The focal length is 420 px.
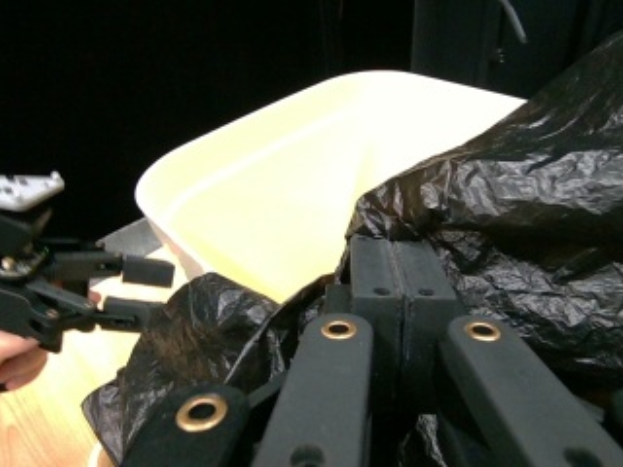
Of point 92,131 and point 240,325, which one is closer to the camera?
point 240,325

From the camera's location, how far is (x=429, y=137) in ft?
0.843

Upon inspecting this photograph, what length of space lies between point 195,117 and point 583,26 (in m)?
1.538

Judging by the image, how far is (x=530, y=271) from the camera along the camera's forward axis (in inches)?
3.71

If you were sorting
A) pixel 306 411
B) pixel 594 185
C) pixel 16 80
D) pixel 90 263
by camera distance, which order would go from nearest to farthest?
pixel 306 411 < pixel 594 185 < pixel 90 263 < pixel 16 80

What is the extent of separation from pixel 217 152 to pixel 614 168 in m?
0.183

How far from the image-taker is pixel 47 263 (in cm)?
33.0

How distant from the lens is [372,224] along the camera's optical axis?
0.383ft

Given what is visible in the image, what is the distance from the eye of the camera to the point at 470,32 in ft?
4.130

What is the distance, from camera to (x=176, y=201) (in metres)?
0.215

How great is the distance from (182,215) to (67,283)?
0.184 meters

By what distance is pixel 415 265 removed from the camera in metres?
0.089

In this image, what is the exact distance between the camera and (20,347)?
0.304m

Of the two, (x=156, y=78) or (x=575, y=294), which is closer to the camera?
(x=575, y=294)

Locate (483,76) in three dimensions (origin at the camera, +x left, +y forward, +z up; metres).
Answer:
(-0.570, 1.349, 0.519)

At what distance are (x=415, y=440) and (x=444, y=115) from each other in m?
0.204

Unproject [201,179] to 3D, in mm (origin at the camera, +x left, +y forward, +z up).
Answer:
(56, 224, 28)

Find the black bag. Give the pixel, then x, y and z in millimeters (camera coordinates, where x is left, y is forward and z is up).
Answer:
(569, 216), at (-55, 86, 4)
